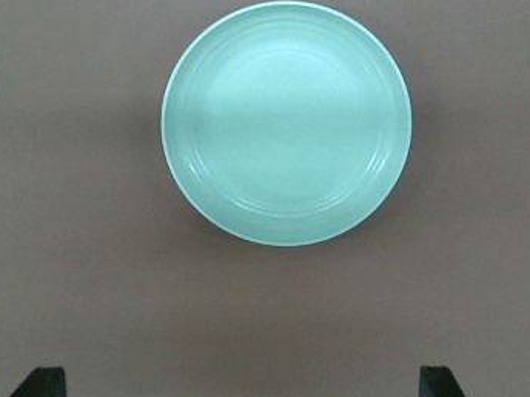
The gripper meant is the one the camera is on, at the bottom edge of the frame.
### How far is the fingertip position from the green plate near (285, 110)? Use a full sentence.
The Euclidean distance from the gripper fingertips to the green plate near (285, 110) is 34 cm.

